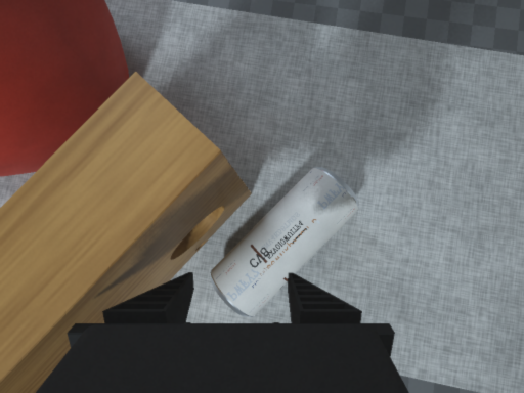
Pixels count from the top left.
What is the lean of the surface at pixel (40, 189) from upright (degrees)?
90°
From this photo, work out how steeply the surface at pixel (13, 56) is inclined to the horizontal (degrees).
87°
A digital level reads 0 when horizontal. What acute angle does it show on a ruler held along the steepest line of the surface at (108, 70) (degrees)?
77°
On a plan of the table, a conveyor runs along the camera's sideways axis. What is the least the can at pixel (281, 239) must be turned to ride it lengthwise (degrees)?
45°
